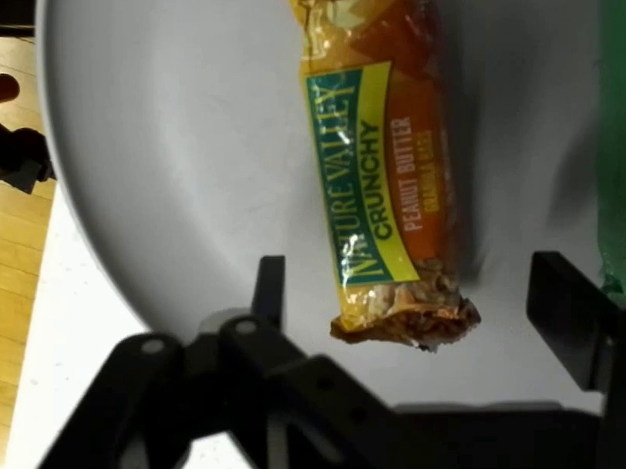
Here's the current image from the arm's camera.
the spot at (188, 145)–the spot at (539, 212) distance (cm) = 12
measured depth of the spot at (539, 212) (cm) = 19
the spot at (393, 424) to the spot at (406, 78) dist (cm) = 10
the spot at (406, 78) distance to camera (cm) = 15
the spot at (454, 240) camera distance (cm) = 17
